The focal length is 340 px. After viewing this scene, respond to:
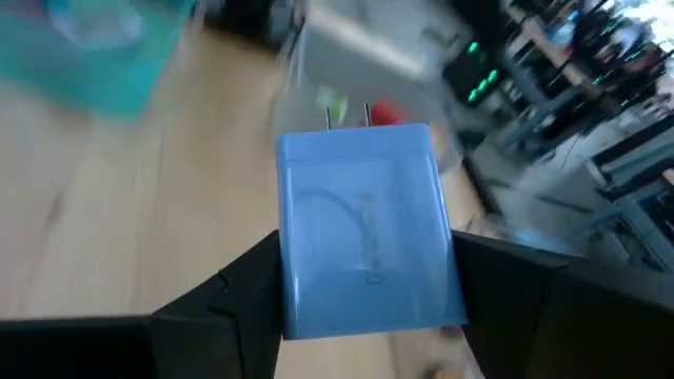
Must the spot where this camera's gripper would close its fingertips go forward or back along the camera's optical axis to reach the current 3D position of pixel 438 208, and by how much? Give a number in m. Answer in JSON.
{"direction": "back", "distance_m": 0.019}

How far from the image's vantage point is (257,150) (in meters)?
0.330

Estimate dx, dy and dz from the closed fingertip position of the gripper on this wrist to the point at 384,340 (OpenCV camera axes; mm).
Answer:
(30, 107, 172)

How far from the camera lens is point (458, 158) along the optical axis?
36.7 cm

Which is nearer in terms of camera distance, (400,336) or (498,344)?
(498,344)

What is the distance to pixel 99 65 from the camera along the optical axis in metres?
0.226

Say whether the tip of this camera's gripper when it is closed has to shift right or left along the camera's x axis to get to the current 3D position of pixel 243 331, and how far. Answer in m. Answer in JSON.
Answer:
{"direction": "left", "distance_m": 0.028}

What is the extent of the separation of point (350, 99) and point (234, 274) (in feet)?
1.294

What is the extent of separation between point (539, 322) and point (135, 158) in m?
0.275

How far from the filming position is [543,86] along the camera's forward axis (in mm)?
2942

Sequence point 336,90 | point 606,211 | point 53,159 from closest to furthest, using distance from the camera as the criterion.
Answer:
point 53,159
point 336,90
point 606,211

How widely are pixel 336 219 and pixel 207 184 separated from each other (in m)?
0.217

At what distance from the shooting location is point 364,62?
40.6 centimetres

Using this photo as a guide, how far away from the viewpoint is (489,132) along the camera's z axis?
3.261 meters

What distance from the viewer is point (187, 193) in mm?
263

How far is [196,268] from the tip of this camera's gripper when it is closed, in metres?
0.167

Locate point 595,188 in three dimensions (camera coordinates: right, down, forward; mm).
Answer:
(3106, 10, 4054)

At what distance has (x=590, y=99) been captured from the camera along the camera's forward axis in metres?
2.811

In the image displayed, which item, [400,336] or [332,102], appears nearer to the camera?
[400,336]

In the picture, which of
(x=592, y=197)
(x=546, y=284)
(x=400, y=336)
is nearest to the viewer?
(x=546, y=284)

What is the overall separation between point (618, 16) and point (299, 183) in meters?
4.059

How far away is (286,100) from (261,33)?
162mm

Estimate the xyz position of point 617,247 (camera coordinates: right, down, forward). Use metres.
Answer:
(2.185, 0.464, 2.626)

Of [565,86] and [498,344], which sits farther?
[565,86]

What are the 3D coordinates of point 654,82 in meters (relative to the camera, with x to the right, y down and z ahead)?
(2.735, -0.905, 2.912)

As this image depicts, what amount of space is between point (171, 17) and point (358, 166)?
0.382 m

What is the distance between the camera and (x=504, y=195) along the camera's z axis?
2.656 metres
